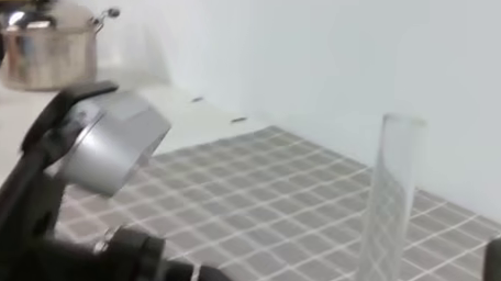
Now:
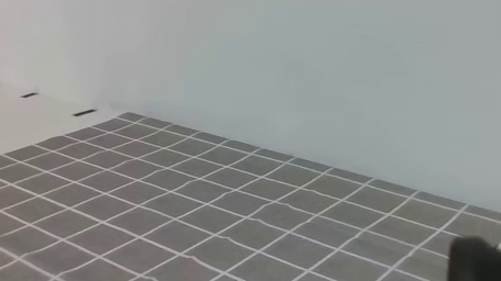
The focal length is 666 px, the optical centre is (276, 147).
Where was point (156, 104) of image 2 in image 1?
[294, 123]
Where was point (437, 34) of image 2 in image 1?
out of view
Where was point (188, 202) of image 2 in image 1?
[316, 198]
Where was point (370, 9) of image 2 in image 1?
[460, 85]
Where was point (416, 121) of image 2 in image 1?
[482, 166]
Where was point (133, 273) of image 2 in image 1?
[283, 236]
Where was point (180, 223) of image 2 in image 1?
[311, 211]
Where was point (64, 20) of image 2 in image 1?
[234, 50]
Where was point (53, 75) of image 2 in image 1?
[218, 87]
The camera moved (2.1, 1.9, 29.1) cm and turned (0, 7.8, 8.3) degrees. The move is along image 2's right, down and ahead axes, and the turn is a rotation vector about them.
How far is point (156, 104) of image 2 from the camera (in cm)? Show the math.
In image 1: (294, 123)
Lens distortion: small
Corrected for the turn = (294, 123) rotated by (0, -7.8, -8.3) degrees = (200, 127)
Parallax in x = 200 - 156 = 44 px
Pixels from centre = 200 - 276 = -76 px
Depth = (focal length × move right - pixels from centre × move ahead) / parallax = (666 × 2.1 - (-76) × 29.1) / 44 = (1398.6 - (-2211.6)) / 44 = 3610.2 / 44 = 82.0 cm
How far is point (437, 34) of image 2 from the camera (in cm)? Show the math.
In image 1: out of view, so can't triangulate
Depth ≈ 56.1 cm
